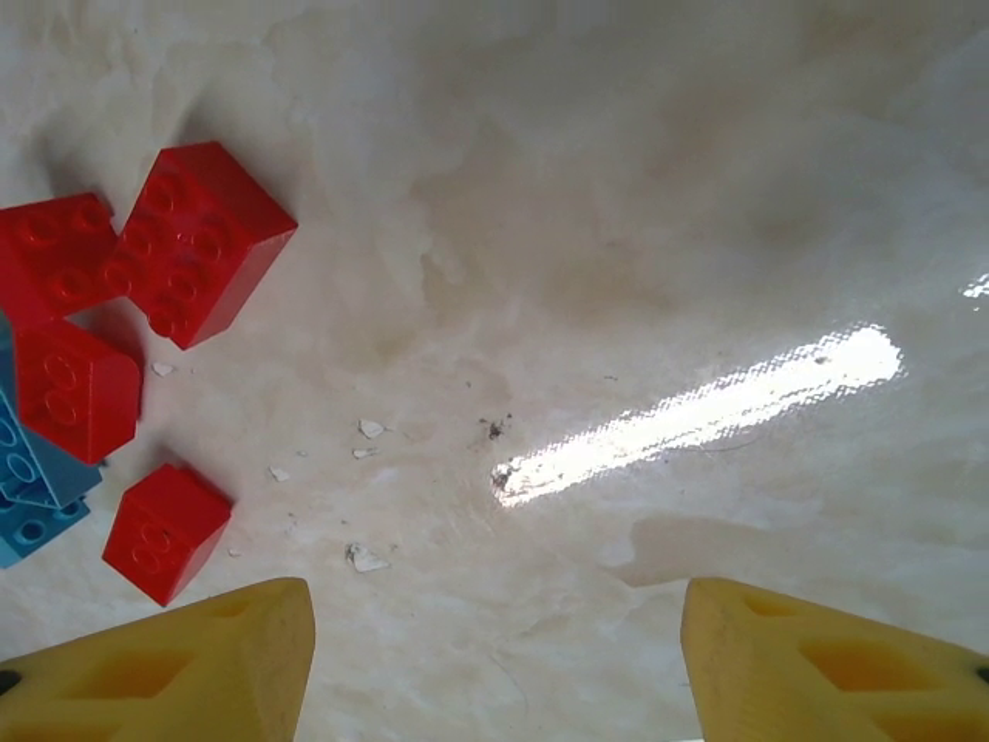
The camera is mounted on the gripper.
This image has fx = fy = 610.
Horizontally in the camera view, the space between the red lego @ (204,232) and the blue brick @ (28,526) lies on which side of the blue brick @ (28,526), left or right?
Right
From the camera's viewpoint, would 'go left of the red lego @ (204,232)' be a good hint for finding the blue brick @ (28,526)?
Yes
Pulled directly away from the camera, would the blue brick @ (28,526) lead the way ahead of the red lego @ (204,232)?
Yes
